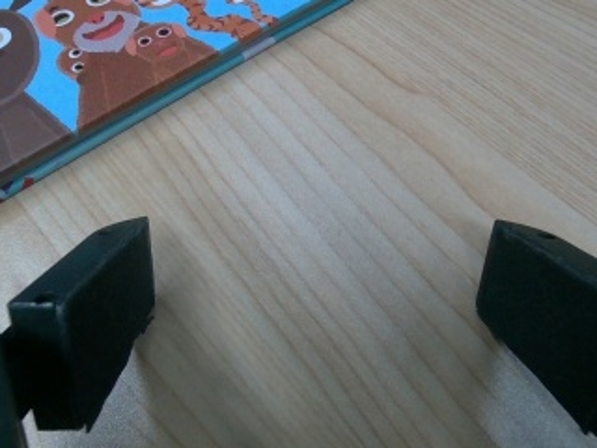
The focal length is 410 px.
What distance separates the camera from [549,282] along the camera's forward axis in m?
0.073

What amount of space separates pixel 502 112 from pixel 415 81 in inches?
1.17

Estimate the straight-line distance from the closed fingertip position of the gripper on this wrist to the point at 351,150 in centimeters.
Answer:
3.4

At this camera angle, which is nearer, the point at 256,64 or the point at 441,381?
the point at 441,381

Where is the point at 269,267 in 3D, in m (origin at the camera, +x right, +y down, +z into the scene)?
(-0.008, 0.011, 0.106)

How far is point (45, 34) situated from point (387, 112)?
114mm

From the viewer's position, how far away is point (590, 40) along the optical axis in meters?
0.151

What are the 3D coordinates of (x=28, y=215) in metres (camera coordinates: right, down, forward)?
(-0.076, -0.002, 0.110)

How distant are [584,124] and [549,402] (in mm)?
88

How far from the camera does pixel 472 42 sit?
149 millimetres

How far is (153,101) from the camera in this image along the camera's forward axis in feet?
0.412

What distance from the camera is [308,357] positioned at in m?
0.096

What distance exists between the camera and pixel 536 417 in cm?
9.3

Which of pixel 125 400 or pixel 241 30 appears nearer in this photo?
pixel 125 400

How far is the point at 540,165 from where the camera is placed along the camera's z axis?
12.5cm

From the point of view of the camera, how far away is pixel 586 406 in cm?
6.7

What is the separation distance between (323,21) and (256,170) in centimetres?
7.1

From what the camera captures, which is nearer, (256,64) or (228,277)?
(228,277)

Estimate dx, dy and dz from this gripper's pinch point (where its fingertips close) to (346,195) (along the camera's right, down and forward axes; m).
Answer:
(0.011, -0.015, 0.004)

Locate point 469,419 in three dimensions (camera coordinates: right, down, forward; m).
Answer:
(0.038, 0.043, 0.092)

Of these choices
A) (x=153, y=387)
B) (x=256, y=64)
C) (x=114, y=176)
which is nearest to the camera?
(x=153, y=387)

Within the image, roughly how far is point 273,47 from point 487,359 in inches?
4.67

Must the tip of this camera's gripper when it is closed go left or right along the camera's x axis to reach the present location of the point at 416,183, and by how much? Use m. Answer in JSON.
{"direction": "right", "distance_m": 0.032}

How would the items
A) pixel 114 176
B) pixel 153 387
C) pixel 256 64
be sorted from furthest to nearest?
pixel 256 64, pixel 114 176, pixel 153 387

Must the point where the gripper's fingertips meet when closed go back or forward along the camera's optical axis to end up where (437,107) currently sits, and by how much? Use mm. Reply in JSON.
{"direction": "forward", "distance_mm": 21}

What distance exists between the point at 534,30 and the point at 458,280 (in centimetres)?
10.7

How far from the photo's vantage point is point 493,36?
15.1 centimetres
